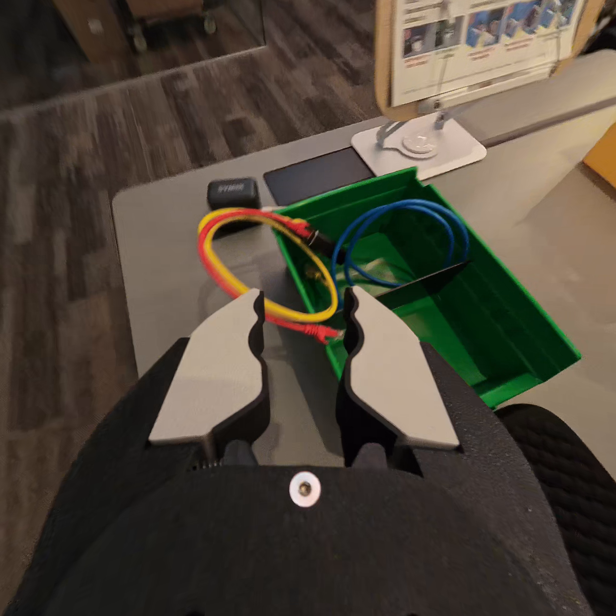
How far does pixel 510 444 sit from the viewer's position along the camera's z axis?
0.061 meters

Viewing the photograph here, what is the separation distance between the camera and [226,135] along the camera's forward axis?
5.498 feet

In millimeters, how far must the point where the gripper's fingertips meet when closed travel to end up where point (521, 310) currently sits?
259

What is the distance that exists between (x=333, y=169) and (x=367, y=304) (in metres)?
0.460

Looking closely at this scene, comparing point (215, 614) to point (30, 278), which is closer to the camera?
point (215, 614)

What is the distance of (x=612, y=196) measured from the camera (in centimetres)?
44.7

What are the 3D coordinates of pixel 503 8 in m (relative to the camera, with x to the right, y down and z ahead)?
(0.230, -0.353, 0.304)

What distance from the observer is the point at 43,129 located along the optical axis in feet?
5.824

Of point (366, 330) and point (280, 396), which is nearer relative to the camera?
point (366, 330)

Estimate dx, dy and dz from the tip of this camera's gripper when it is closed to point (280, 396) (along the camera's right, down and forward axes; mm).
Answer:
(-33, 120, 180)

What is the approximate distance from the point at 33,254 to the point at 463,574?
196.8 cm

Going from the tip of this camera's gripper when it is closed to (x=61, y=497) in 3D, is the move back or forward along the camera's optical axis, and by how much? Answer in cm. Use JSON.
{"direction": "back", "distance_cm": 9.3}

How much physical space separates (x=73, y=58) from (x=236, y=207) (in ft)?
10.533

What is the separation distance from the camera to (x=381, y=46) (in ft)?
0.944

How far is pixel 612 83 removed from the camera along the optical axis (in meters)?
0.584

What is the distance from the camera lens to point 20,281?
127.4 centimetres

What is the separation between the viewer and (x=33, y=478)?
93.2cm

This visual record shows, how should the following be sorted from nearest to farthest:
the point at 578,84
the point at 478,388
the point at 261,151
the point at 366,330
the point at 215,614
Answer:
1. the point at 215,614
2. the point at 366,330
3. the point at 478,388
4. the point at 261,151
5. the point at 578,84

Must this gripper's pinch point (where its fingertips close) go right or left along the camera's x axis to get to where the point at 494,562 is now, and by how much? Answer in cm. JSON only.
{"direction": "right", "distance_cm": 3.1}

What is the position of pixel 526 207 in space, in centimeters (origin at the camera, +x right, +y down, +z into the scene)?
(37.4, -17.1, 44.2)

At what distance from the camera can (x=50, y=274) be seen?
1284mm

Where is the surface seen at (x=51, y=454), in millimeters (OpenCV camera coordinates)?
(-955, 544, 963)

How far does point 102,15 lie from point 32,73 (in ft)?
2.470

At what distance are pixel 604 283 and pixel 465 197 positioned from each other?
23.7 centimetres

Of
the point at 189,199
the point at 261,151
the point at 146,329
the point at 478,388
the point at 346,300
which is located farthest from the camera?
the point at 261,151

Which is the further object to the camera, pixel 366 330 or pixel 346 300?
pixel 346 300

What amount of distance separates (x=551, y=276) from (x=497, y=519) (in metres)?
0.478
